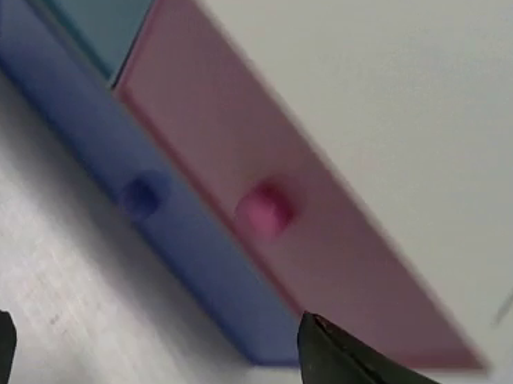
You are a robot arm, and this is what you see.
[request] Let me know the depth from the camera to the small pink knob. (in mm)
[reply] 181 millimetres
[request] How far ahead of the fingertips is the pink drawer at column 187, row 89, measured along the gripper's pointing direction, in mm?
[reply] 76 millimetres
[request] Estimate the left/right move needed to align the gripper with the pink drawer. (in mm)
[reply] right: 9 millimetres
